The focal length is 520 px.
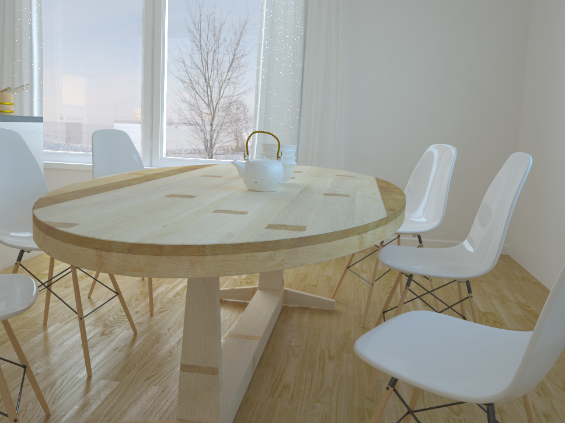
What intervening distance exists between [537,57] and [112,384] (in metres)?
3.50

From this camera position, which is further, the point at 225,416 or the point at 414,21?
the point at 414,21

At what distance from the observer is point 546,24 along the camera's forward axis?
353 centimetres

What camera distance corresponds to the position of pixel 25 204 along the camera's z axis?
2188 mm

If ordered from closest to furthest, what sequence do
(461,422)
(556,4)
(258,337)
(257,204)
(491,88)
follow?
1. (257,204)
2. (461,422)
3. (258,337)
4. (556,4)
5. (491,88)

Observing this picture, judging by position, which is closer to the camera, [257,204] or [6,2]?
[257,204]

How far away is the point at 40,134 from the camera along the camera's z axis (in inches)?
138

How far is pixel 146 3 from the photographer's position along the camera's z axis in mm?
4364

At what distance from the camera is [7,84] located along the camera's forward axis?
177 inches

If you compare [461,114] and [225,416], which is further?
[461,114]

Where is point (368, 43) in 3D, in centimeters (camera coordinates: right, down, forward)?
(70, -135, 409)

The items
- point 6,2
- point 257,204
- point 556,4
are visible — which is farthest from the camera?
point 6,2

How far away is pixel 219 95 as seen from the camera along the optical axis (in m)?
4.43

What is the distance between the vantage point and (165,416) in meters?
1.73

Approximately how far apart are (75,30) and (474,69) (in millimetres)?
3435

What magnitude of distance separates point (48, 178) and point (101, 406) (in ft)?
11.2

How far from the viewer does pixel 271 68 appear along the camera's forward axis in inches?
163

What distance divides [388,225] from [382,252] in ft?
2.16

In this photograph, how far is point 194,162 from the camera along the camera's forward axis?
452 centimetres

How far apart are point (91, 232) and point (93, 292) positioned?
6.50 ft

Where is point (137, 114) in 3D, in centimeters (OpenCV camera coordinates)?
(-129, -86, 457)

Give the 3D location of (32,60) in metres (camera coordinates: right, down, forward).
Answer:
(-2.17, -1.31, 4.45)

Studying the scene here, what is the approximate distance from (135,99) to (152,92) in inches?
6.6
